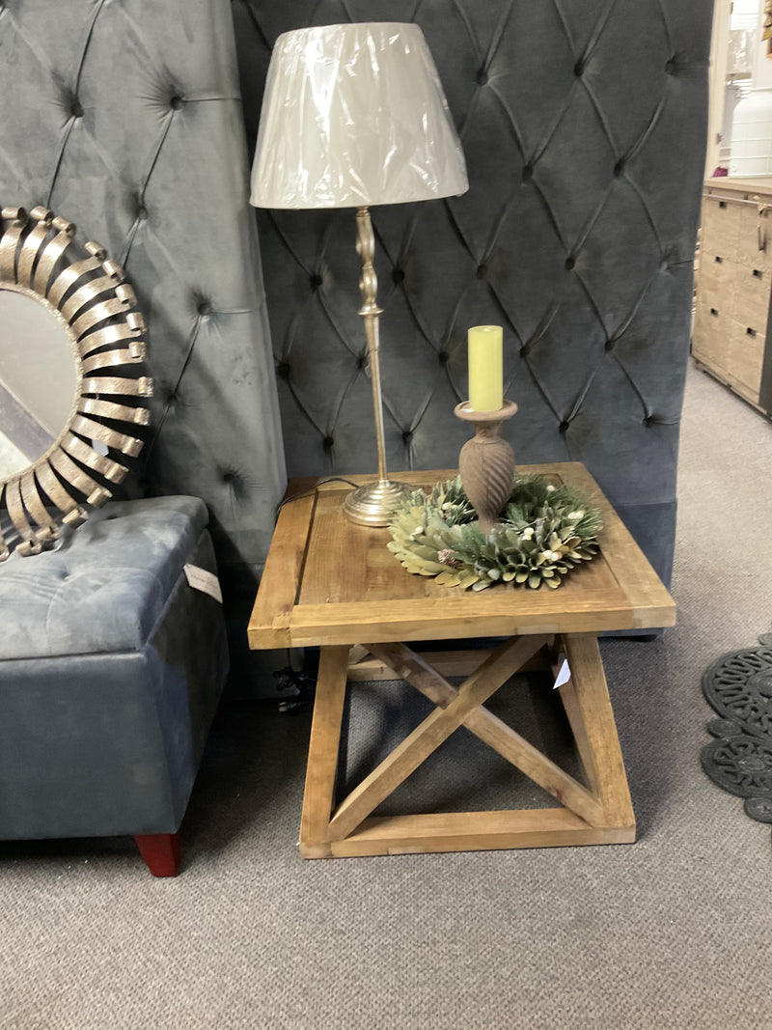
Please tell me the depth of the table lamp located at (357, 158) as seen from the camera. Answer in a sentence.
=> I'd say 1.69 metres.
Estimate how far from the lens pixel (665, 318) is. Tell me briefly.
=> Approximately 2.11 metres.
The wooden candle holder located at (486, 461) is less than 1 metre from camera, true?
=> No.
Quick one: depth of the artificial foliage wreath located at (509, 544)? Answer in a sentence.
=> The camera is 1.76 metres from the artificial foliage wreath located at (509, 544).
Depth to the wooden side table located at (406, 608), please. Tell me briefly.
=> 1.73 metres from the camera.
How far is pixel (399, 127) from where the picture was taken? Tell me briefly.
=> 1.69 metres from the camera.
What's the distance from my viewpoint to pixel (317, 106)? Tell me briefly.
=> Around 1.69 metres.
